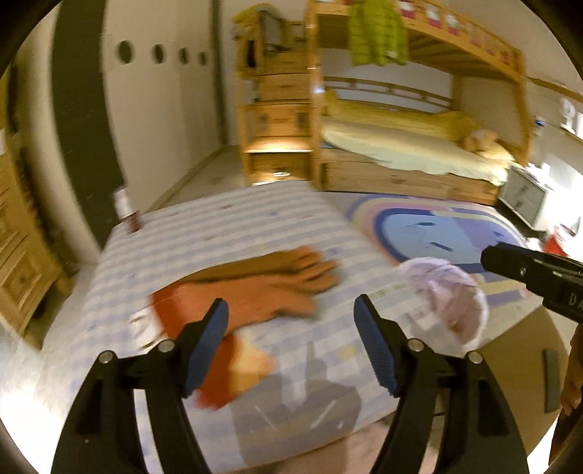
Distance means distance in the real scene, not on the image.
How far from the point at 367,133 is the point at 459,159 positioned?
69.2 cm

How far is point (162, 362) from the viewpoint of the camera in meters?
0.062

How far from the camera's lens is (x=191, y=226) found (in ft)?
1.188

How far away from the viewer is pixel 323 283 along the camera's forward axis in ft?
0.786

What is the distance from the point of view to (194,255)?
0.990 feet

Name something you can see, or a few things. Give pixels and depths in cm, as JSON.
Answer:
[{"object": "orange gloves", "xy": [254, 287], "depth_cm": 22.0}]

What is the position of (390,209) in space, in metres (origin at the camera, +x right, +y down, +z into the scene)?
(0.570, -0.213, 1.191)

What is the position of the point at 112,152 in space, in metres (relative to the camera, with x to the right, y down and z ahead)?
(-0.934, -0.492, 0.817)

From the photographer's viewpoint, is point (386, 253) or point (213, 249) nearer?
point (213, 249)

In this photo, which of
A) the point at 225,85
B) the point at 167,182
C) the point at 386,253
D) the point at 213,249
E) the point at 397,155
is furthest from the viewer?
the point at 225,85

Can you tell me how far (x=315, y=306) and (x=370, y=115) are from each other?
2.224 m

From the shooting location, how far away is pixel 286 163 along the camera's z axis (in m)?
1.424

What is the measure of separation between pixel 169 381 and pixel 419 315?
9.48 inches

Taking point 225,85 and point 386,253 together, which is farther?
point 225,85

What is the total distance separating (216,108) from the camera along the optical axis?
1.981 m

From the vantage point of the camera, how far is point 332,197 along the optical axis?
1.321 m

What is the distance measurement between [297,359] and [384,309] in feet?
0.351

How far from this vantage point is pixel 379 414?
13.5 cm
